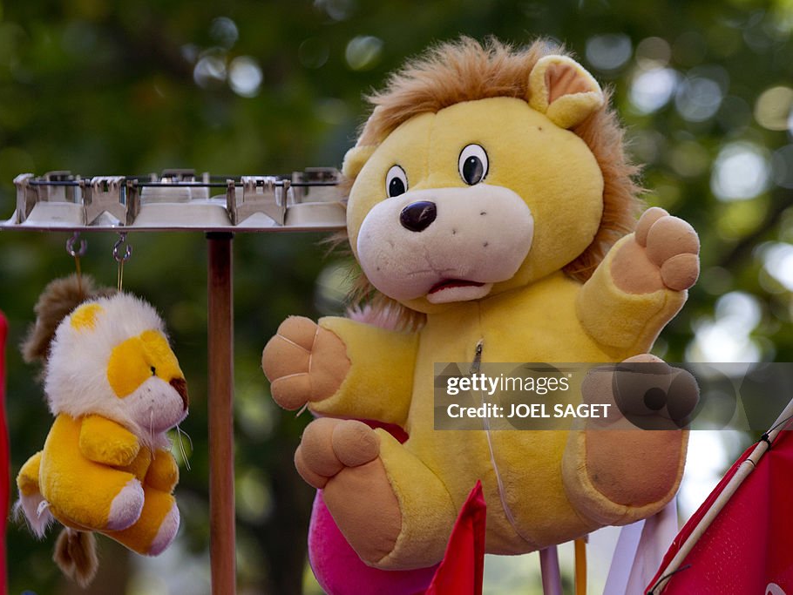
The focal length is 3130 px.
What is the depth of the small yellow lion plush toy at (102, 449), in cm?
292.7
